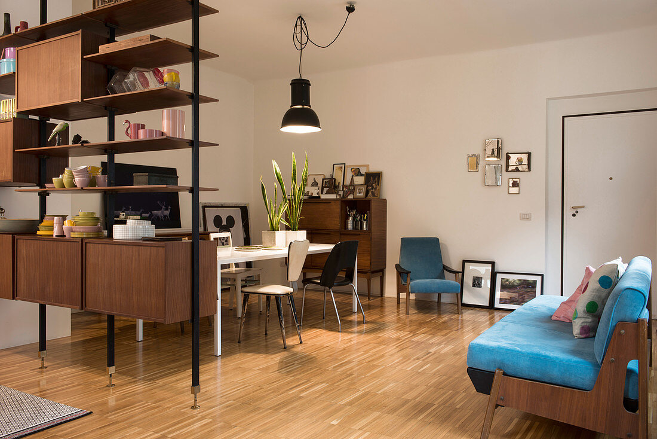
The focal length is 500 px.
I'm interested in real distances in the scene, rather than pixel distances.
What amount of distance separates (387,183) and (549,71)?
8.01 feet

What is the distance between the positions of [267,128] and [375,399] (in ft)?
18.6

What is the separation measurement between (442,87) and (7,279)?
5336 mm

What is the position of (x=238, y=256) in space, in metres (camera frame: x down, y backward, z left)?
(0.31, -4.26, 0.77)

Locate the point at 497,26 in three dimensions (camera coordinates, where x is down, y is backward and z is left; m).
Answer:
(-2.11, -5.48, -1.85)

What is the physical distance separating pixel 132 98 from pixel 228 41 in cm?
332

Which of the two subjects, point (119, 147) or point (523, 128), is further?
point (523, 128)

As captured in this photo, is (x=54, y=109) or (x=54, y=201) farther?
(x=54, y=201)

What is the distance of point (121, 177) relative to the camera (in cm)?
599

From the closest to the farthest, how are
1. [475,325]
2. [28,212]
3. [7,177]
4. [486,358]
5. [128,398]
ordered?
[486,358] → [128,398] → [7,177] → [28,212] → [475,325]

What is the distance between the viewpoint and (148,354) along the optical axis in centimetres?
412

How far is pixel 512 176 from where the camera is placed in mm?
6223

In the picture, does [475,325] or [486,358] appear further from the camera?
[475,325]

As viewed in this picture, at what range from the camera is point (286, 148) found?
7852 mm

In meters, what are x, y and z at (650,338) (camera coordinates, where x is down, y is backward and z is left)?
(0.62, -2.61, -1.67)

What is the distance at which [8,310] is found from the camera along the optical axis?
14.0 ft

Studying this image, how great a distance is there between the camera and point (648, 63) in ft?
18.0

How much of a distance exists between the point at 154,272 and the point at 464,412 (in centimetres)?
199

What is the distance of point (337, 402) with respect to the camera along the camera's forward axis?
10.2ft

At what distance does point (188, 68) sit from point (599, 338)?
20.0ft

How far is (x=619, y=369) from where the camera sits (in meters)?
2.27

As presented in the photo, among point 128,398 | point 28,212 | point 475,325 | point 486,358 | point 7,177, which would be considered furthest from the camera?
point 475,325

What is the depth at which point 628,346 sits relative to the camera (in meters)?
2.25
